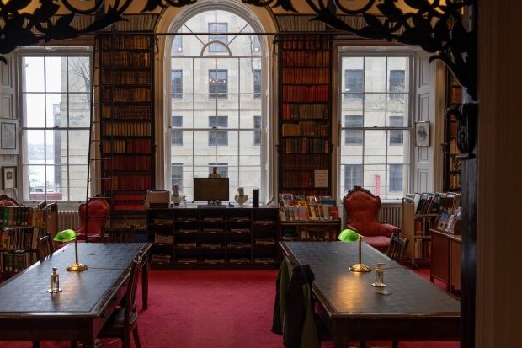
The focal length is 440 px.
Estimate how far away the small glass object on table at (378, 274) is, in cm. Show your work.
Opposite edges: (378, 263), (381, 288)
Physical span ≈ 19.9 cm
Span in pixels = √((381 - 378)² + (288 - 263)²) = 25 px
Depth = focal length × physical span / span in pixels = 440 × 19.9 / 25 = 350.2 cm
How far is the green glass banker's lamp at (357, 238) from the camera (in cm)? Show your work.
Opposite edges: (346, 228), (363, 272)
Physical span ≈ 40.2 cm
Span in pixels = √((363 - 346)² + (272 - 228)²) = 47 px
Depth = focal length × physical span / span in pixels = 440 × 40.2 / 47 = 376.3 cm
